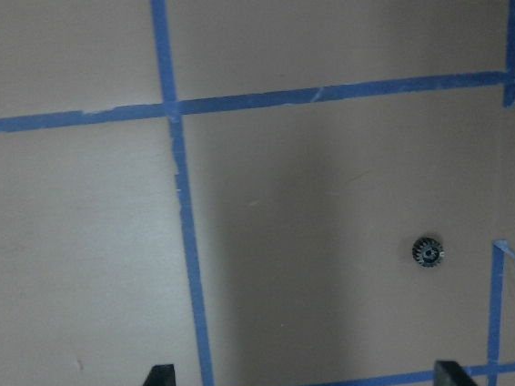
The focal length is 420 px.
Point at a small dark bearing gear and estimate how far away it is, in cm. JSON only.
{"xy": [427, 249], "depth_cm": 33.0}
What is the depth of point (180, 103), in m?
0.302
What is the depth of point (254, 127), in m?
0.307
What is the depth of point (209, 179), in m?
0.316
